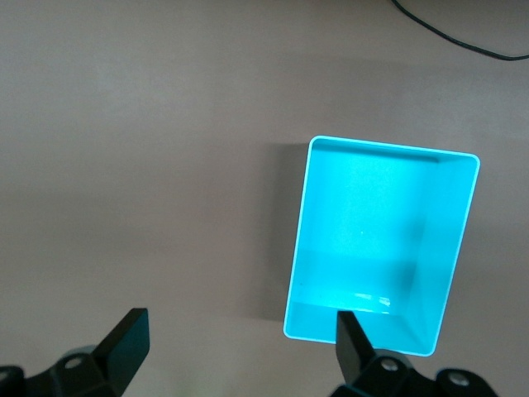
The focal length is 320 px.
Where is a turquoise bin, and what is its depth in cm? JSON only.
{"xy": [384, 211], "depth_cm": 53.7}
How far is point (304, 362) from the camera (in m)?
0.595
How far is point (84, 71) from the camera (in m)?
0.533
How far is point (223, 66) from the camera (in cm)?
51.8
